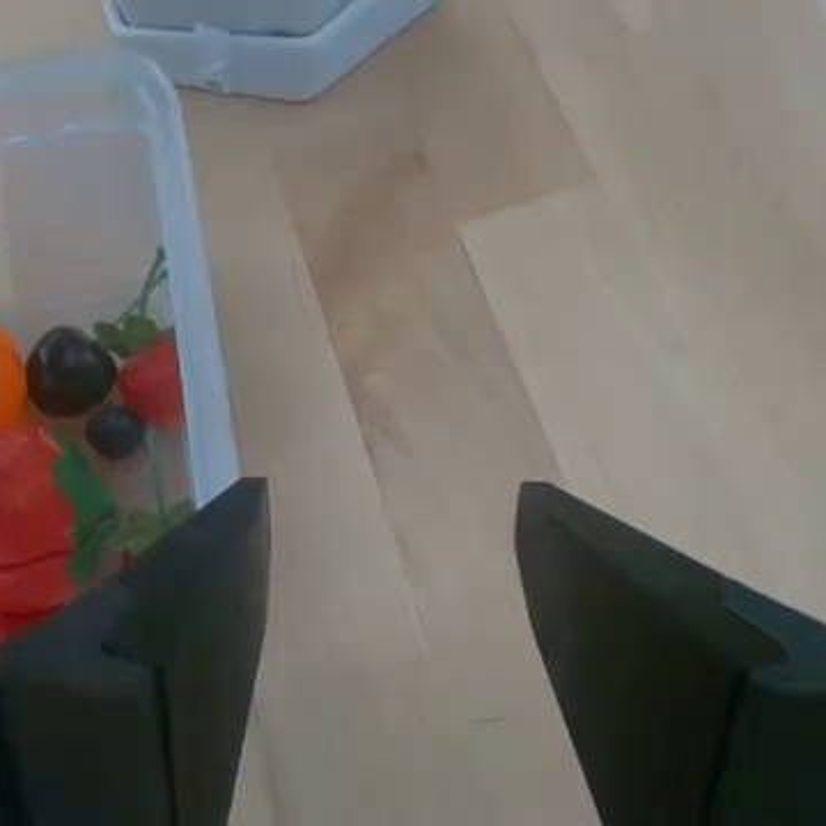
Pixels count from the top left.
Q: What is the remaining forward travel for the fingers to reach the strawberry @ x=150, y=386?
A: Approximately 93mm.
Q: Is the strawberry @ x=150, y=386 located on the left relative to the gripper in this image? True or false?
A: true
